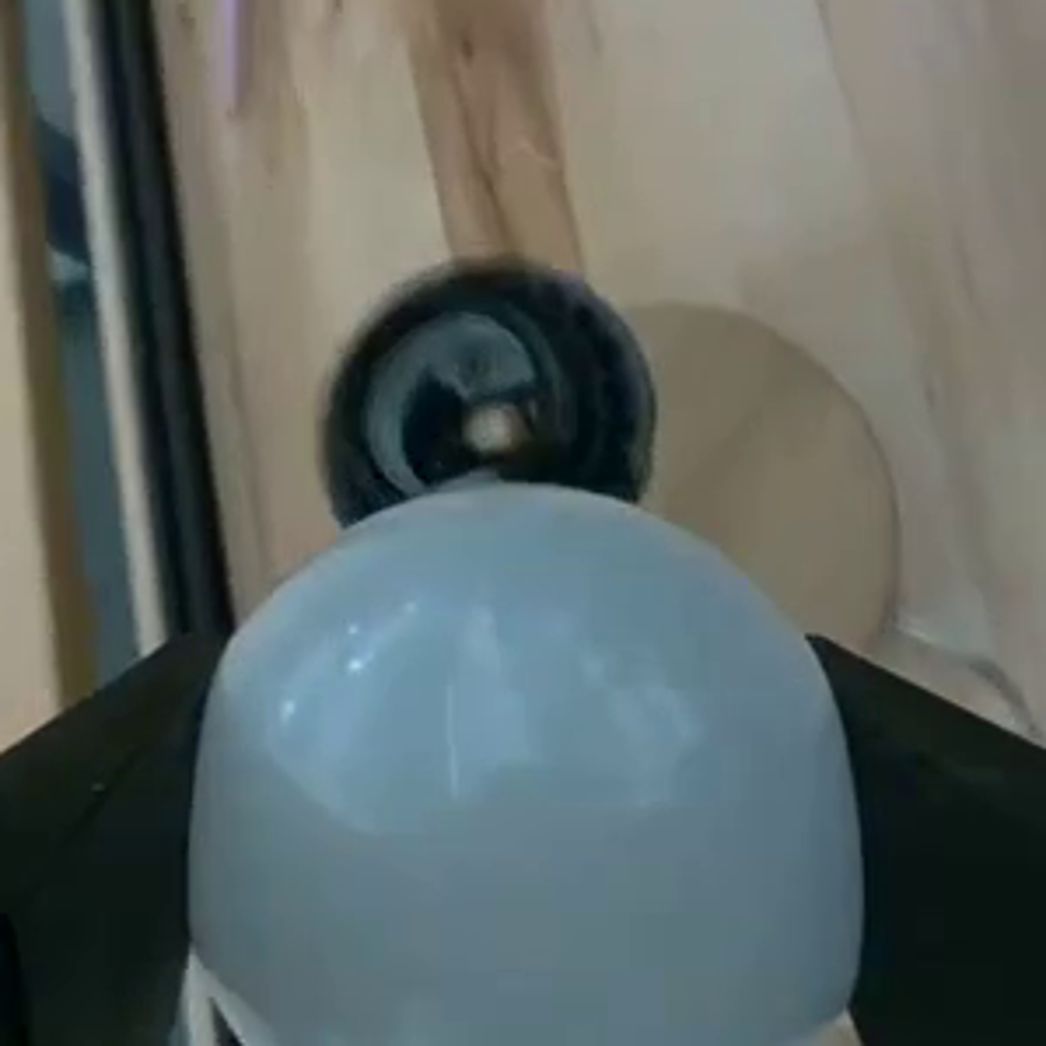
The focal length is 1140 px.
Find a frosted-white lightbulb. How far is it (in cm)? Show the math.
Position in the image: (509, 778)
Endpoints: (194, 795), (855, 795)
Size in pixels = 855 - 194 = 661 px
True size ~ 5.0 cm
Depth = focal length * true size / size in pixels = 1140 * 5.0 / 661 = 8.6 cm
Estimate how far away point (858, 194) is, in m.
0.347
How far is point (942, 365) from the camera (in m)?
0.331
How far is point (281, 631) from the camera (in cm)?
9.1
